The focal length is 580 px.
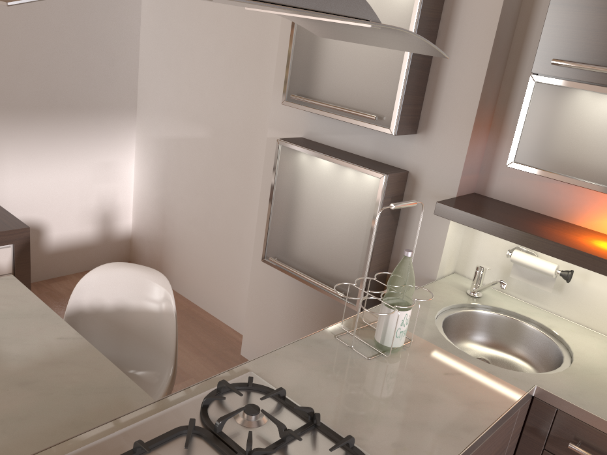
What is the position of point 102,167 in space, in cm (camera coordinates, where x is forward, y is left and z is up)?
(381, 132, 39)

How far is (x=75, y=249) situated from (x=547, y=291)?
9.76 ft

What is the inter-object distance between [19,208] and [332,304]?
6.73ft

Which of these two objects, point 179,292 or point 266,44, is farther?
point 179,292

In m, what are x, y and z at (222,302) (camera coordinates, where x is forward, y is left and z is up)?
(3.55, 0.50, -0.46)

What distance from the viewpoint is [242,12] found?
9.99ft

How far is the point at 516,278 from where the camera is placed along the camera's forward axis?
7.24 feet

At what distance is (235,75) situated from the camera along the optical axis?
10.4ft

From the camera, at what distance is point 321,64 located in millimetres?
2350

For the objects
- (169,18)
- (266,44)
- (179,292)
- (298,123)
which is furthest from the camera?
(179,292)

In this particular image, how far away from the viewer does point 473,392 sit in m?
1.60

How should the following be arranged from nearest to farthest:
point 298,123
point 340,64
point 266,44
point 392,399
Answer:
point 392,399, point 340,64, point 298,123, point 266,44

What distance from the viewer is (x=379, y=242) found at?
2.35 m

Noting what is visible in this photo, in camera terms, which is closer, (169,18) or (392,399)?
(392,399)

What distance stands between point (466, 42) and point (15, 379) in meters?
1.83

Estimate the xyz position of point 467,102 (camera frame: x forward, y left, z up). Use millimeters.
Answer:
(2123, -602, 460)

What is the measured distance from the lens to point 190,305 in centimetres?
372

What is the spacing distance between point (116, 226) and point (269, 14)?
1911mm

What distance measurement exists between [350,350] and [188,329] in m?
1.92

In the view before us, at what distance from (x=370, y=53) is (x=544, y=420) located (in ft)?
4.58

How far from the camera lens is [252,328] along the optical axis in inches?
124

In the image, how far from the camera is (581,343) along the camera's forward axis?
198 centimetres

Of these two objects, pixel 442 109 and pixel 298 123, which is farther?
pixel 298 123
